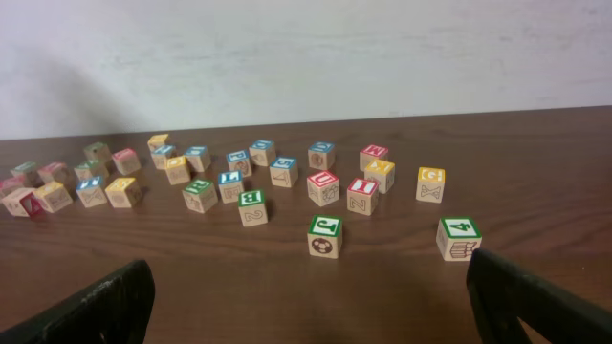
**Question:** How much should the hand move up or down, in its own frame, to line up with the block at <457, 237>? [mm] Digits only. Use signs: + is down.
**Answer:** 104

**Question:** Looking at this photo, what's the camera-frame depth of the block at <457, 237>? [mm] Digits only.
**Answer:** 286

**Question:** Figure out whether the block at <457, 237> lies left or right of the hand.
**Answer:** right

